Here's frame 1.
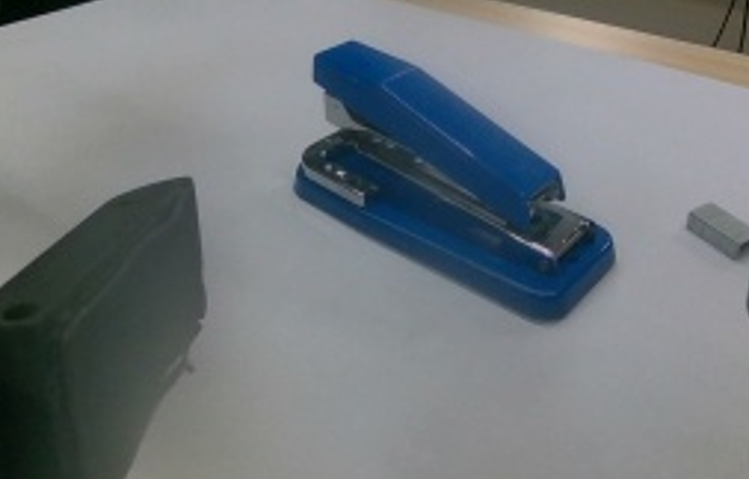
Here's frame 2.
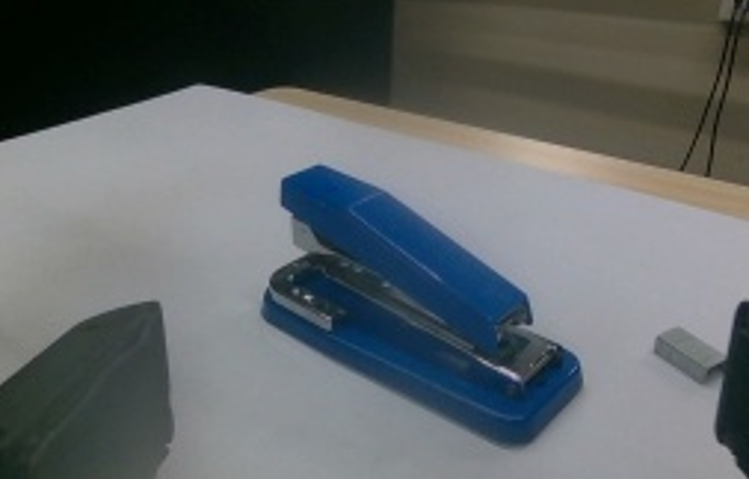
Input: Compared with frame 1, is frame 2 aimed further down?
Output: No.
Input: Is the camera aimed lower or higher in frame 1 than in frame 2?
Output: Lower.
